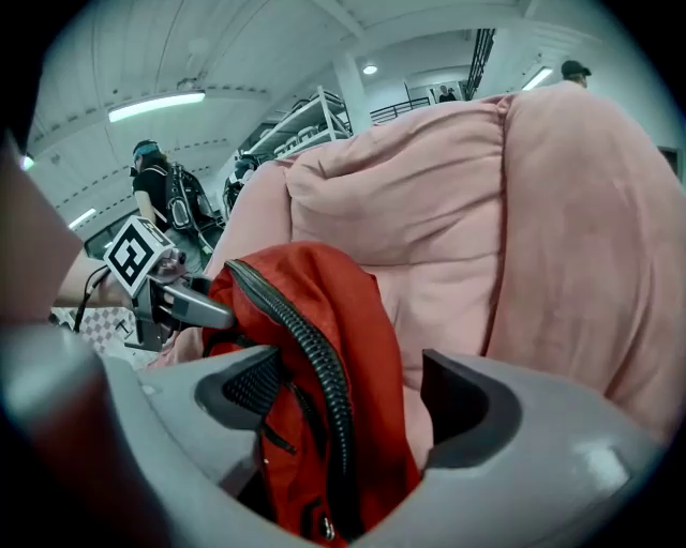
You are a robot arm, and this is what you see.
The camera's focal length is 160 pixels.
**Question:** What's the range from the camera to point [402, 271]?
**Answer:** It's about 7.9 in away.

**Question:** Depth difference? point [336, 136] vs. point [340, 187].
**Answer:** Just about 54.4 in.

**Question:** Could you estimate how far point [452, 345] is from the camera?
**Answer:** Estimated at 5.8 in.

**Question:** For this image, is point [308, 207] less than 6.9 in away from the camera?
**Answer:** no

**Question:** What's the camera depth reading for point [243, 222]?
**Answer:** 12.1 in or so.

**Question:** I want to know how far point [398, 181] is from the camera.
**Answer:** Depth: 6.6 in.

